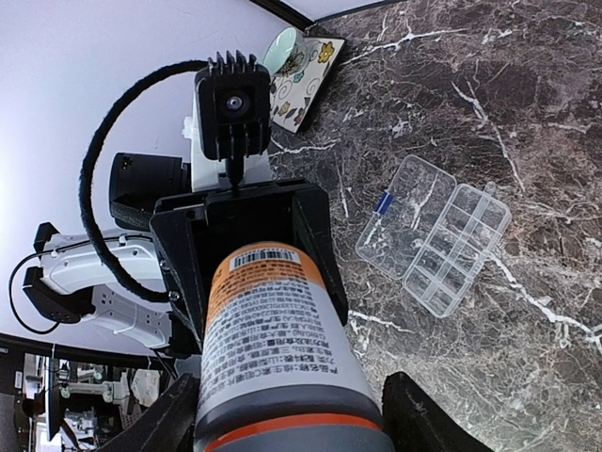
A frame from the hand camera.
Q: What is the position of the blue tag relative to the gripper's fingertip point, as x, y, z in centimetres with camera axes x right, y up, z backward?
A: (11.8, 8.3, -30.0)
Q: Give the barcode's location relative to the fingertip point as (x, y, z) in centimetres; axes follow the camera with x right, y up, z backward.
A: (-1.3, 4.1, -3.3)
